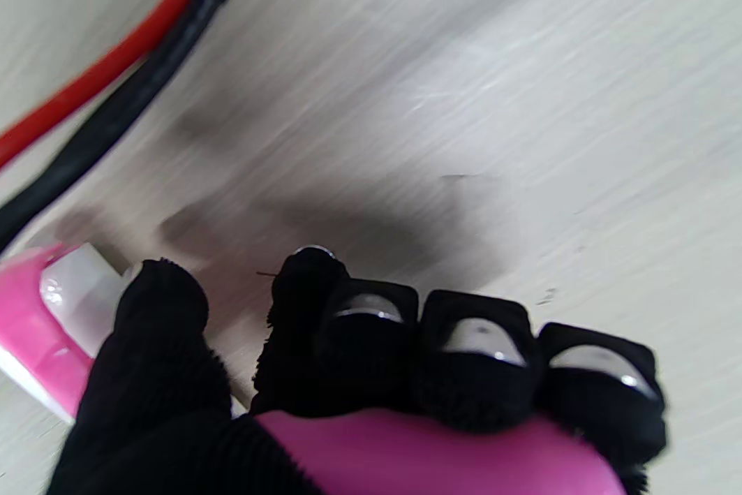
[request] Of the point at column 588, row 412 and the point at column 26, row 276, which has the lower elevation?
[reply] point at column 26, row 276
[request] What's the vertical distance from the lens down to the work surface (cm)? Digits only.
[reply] 12.7
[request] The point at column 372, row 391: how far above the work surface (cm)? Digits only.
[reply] 7.5
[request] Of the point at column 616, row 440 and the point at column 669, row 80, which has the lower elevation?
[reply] point at column 669, row 80
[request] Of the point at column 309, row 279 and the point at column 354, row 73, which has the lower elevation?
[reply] point at column 354, row 73
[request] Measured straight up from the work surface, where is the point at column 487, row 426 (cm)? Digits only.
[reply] 8.5
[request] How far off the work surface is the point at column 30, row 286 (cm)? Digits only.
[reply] 3.4
